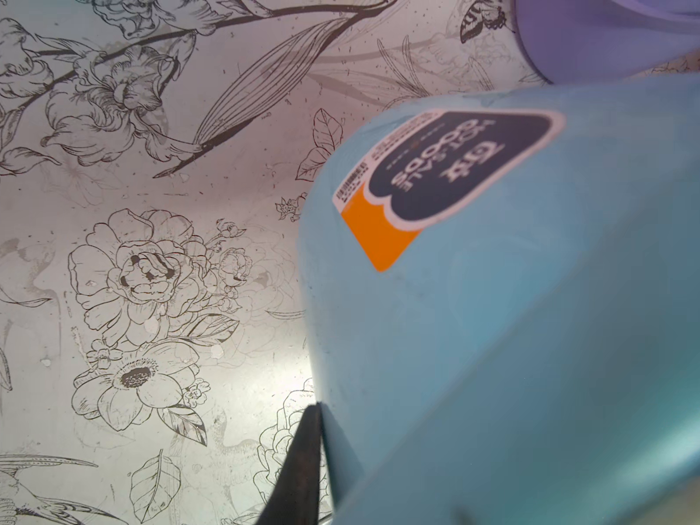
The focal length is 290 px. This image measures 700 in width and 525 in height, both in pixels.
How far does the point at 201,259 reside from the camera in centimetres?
24.9

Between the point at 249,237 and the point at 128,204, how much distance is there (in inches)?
3.87

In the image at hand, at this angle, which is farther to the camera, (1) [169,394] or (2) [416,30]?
(2) [416,30]

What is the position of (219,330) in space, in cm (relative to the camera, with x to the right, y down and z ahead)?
(-11.5, 5.5, 25.6)

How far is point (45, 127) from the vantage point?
0.217 m

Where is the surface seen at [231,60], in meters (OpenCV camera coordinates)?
(-0.103, -0.164, 0.248)

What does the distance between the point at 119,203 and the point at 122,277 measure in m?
0.057

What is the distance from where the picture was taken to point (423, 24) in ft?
0.951

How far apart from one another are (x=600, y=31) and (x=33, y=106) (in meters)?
0.465

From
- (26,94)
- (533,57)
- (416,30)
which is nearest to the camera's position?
(26,94)

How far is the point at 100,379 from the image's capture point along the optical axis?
0.234 meters

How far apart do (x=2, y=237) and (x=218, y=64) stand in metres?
0.211

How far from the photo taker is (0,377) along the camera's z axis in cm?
21.7

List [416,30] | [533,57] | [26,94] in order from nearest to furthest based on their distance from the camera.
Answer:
[26,94], [416,30], [533,57]

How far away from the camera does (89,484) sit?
23.6cm

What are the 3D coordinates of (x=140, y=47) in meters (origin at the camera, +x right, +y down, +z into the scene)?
(-0.171, -0.164, 0.230)

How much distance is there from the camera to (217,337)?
0.838ft

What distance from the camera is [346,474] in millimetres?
75

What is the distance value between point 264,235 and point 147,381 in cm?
15.1

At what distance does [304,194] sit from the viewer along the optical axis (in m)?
0.268

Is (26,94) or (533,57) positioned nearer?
(26,94)

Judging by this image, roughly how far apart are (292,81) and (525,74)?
251 millimetres

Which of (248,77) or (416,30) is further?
(416,30)
